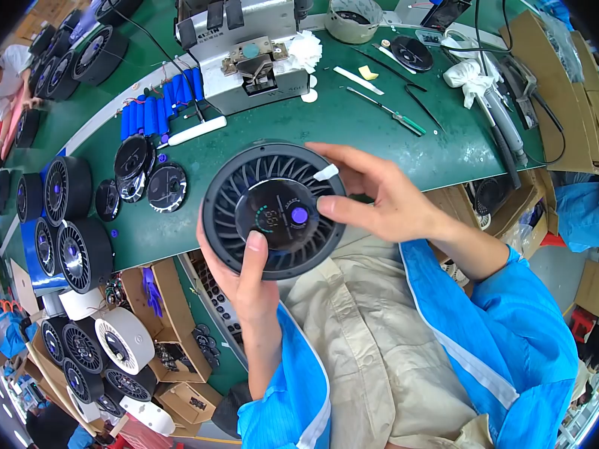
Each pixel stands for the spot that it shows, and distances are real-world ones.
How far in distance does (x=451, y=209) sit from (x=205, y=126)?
2.263ft

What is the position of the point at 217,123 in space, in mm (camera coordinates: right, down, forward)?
(-116, -145, 290)

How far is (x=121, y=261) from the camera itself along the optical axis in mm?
334

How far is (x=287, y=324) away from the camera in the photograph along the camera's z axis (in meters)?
0.35

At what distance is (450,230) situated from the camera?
0.725 ft

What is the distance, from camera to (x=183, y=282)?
1.379ft

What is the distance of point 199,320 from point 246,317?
0.28 metres

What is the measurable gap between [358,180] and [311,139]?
0.289 feet

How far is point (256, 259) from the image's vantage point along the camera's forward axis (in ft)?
0.69

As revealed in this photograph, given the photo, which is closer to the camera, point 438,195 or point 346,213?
point 346,213

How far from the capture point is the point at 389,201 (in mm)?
213

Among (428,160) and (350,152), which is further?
(428,160)

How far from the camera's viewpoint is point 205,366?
419 millimetres

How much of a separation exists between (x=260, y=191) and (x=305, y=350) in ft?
0.72

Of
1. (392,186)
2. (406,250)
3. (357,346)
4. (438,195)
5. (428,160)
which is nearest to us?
(392,186)

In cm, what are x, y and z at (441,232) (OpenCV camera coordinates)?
(15.7, 0.7, 22.0)

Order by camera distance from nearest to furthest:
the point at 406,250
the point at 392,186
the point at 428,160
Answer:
1. the point at 392,186
2. the point at 428,160
3. the point at 406,250

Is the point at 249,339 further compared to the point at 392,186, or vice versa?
the point at 249,339

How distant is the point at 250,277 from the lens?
211mm

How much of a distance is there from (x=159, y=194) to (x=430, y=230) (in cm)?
36.9

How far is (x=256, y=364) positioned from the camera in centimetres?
28.3

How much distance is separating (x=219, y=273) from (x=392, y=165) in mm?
213

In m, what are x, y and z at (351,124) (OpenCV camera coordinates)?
(0.073, -0.141, 0.294)
